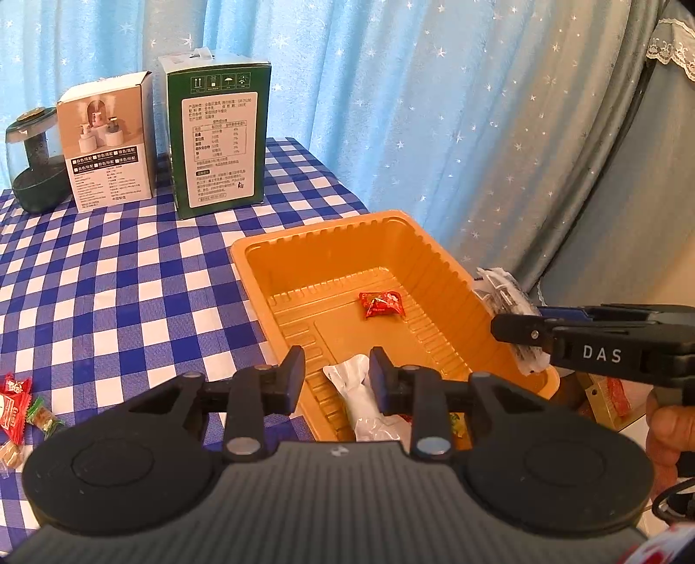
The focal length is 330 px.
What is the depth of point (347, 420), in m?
0.257
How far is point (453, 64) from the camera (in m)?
0.612
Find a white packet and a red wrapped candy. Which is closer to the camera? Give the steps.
White packet: pixel (361, 391), depth ≈ 25.2 cm
Red wrapped candy: pixel (382, 304), depth ≈ 33.9 cm
Compare the depths: 25.2 < 33.9
Closer to the camera: white packet
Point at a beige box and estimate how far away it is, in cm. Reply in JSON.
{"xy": [109, 143], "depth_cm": 34.3}
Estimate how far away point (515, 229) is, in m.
1.024
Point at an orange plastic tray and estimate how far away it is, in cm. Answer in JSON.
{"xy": [278, 243], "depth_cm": 31.4}
